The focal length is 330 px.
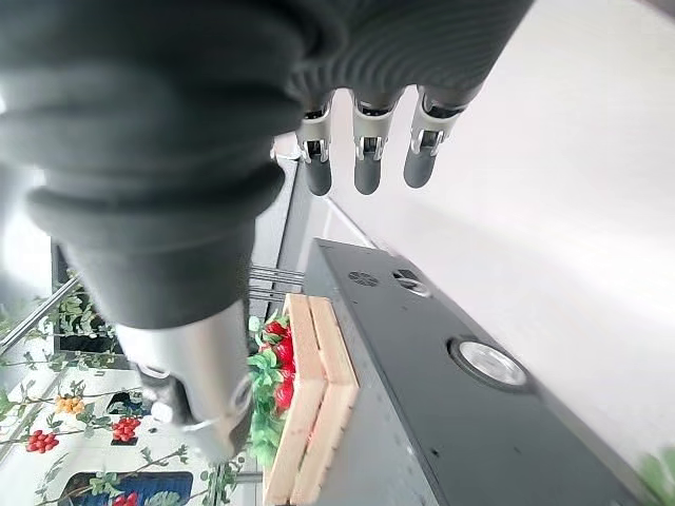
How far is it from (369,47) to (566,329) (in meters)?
0.747

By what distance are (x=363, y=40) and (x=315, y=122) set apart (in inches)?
3.45

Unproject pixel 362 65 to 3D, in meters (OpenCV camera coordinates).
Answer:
(0.009, -0.046, 0.076)

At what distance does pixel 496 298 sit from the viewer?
828 millimetres

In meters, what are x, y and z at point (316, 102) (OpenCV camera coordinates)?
(-0.002, -0.067, 0.135)

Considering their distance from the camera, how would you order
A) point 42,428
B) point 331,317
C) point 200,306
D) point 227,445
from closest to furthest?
point 200,306 → point 227,445 → point 331,317 → point 42,428

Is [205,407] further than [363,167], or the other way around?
[363,167]

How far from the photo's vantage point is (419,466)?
1.262ft

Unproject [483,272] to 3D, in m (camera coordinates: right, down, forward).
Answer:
(0.431, 0.013, 0.889)

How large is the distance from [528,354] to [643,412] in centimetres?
22.5

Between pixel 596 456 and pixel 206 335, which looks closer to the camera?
pixel 206 335

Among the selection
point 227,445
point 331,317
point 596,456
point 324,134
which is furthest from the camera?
point 331,317

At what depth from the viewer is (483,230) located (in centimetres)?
91.9

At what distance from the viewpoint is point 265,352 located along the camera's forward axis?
0.716 meters

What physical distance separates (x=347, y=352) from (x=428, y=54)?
0.613m

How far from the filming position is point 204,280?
57 millimetres

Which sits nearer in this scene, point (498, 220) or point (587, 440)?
point (587, 440)

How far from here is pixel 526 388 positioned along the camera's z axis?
631mm

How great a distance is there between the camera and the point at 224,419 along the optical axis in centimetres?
7.4

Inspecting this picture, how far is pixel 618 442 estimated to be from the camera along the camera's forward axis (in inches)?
20.21

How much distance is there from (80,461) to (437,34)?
1740 millimetres

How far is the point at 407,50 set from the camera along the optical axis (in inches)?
2.88

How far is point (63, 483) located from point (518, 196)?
1.716m
